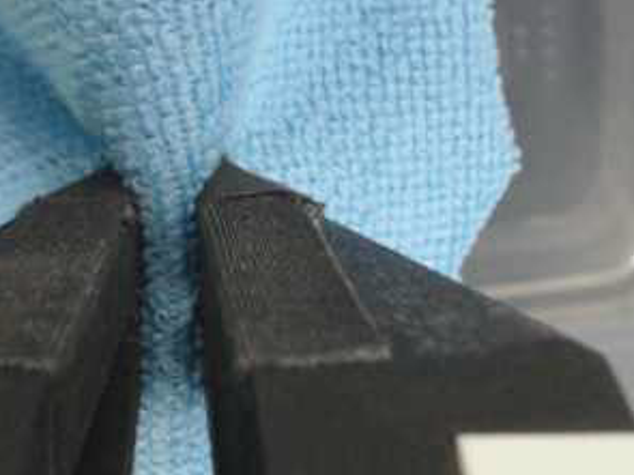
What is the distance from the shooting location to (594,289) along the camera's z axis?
0.30 meters

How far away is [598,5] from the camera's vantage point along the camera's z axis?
0.28 m

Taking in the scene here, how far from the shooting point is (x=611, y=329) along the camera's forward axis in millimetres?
296

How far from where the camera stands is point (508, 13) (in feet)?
0.94

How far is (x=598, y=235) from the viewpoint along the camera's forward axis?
29.6cm
